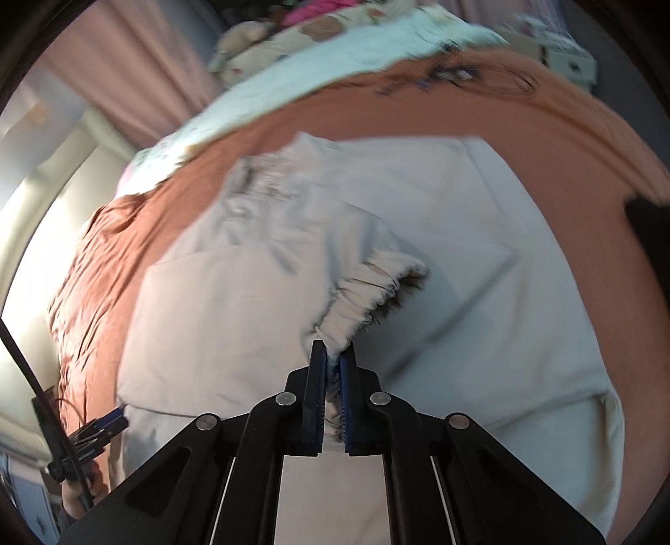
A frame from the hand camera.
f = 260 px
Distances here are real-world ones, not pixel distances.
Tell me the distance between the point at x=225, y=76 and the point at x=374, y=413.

151.3 cm.

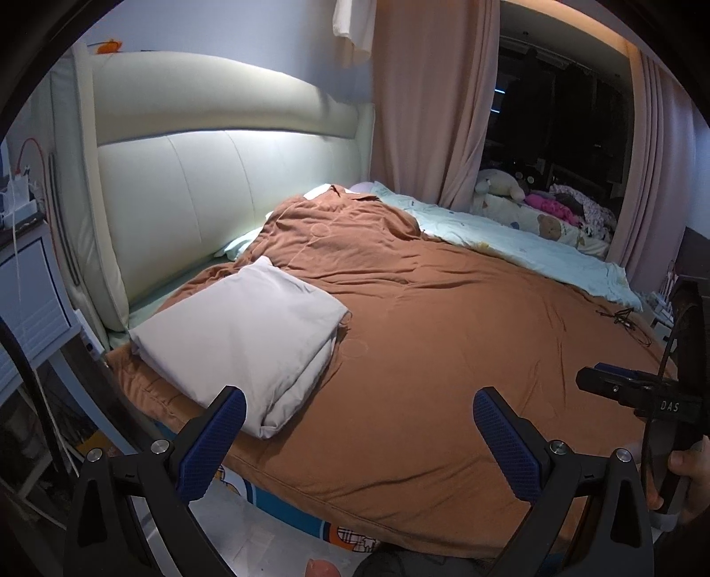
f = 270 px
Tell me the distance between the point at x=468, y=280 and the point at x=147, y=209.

89.9 cm.

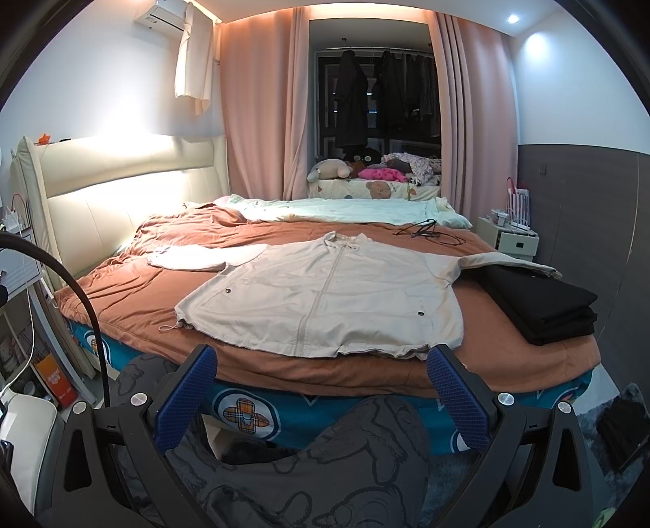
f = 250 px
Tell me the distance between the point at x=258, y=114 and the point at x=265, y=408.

207.6 cm.

